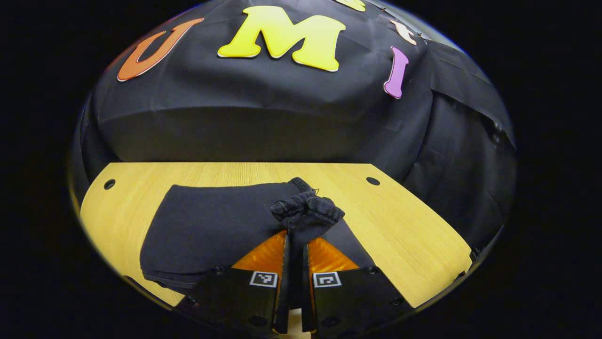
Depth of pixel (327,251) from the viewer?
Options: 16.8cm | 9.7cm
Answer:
9.7cm
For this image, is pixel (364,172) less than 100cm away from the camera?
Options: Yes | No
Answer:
Yes
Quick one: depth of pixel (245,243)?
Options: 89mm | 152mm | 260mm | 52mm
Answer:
152mm
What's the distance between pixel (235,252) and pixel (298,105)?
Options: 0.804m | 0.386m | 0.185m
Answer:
0.386m
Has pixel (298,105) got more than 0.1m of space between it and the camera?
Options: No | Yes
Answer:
Yes
